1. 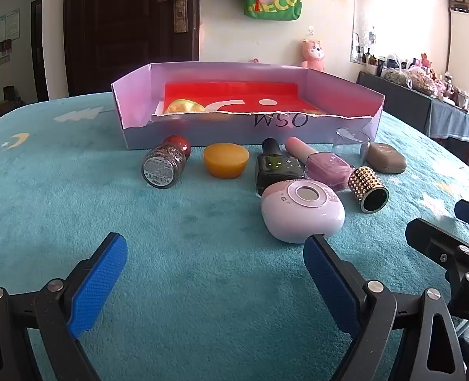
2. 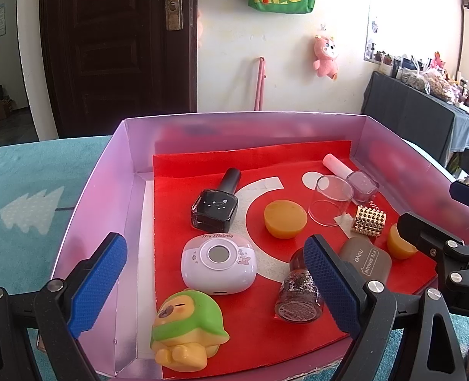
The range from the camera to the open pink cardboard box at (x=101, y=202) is 14.5 cm.
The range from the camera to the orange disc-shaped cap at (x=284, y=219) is 18.9 cm.
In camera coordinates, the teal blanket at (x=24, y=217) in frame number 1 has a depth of 12.2 cm.
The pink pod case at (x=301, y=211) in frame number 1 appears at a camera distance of 12.4 cm.
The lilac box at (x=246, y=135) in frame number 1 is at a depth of 22.7 cm.
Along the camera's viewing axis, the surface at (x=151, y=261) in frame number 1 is 11.5 cm out.
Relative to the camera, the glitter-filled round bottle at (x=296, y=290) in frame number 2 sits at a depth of 12.8 cm.
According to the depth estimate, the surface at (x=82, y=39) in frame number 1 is 85.7 cm from the camera.
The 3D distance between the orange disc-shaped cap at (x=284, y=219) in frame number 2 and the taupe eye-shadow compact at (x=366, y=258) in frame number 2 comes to 7.6 cm.
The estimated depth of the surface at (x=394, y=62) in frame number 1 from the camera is 117.5 cm.
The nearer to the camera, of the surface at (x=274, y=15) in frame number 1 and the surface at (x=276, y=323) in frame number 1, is the surface at (x=276, y=323) in frame number 1.
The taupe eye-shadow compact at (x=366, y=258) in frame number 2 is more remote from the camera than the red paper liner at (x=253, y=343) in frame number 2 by 3.4 cm.
